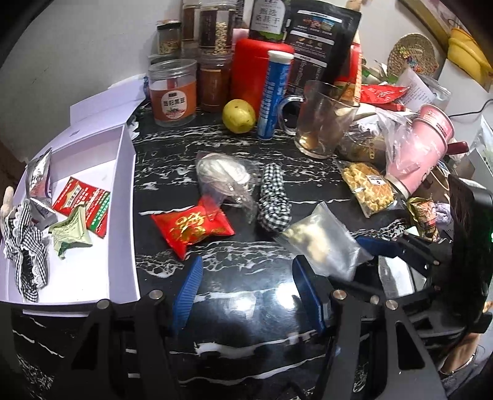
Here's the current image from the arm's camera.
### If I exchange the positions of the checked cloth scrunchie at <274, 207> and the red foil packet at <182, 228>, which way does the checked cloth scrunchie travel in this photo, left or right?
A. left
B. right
A.

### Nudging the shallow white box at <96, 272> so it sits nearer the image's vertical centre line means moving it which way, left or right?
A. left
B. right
B.

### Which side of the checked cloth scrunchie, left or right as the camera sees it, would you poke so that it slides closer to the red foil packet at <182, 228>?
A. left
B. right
B.

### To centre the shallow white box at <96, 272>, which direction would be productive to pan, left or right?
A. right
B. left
B.

